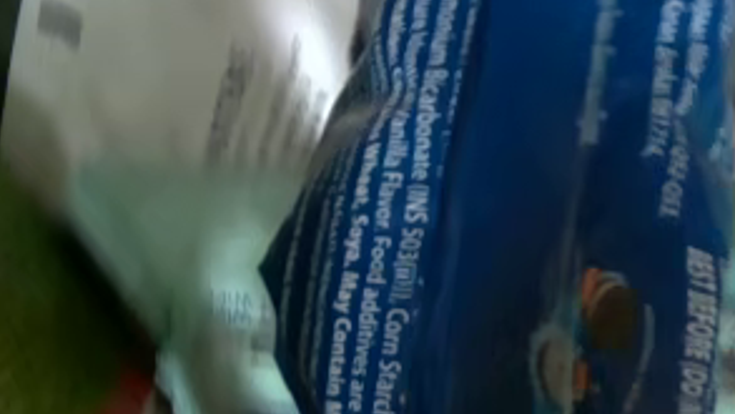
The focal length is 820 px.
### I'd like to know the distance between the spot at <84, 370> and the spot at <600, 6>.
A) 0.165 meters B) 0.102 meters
B) 0.102 meters

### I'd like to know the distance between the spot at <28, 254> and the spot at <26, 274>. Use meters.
0.005 meters.

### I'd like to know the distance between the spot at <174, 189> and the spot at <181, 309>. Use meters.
0.020 meters.

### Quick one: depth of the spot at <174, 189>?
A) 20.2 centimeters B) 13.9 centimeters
B) 13.9 centimeters

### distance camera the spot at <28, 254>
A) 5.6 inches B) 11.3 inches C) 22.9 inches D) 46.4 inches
A) 5.6 inches

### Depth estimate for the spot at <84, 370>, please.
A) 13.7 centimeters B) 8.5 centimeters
A) 13.7 centimeters

